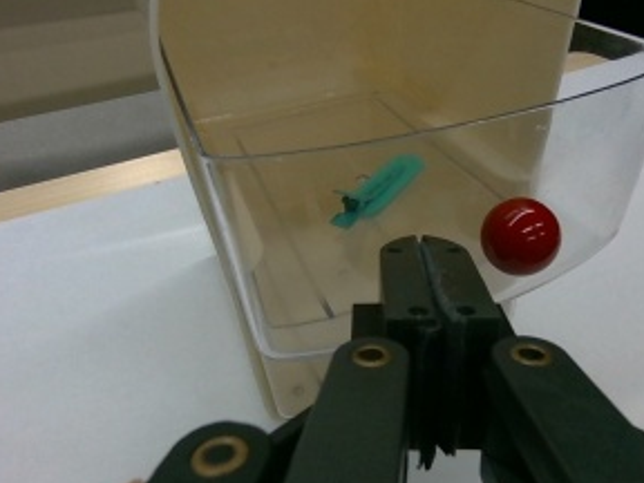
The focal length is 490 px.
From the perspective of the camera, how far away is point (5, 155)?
6.236ft

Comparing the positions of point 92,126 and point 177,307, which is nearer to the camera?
point 177,307

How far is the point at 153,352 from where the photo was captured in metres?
0.273

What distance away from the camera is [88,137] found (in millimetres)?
1979

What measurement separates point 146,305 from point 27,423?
0.082 metres

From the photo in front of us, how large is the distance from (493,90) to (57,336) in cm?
26.4

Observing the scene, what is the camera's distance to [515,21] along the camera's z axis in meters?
0.169

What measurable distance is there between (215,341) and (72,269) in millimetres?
127

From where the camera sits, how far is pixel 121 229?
36.9 cm

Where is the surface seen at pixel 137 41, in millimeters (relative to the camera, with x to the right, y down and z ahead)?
(-500, -550, 1400)

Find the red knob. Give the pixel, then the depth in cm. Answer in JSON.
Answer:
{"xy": [519, 238], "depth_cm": 10.8}

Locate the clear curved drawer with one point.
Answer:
(580, 144)

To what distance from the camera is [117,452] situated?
227mm

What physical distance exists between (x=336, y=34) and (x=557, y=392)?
0.818 ft

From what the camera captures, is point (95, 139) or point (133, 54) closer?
point (133, 54)

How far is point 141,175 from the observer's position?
1.525ft

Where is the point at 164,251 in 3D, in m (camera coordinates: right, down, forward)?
(-0.105, 0.007, 0.343)

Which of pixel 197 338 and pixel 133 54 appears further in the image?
pixel 133 54

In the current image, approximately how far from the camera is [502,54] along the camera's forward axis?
181 mm
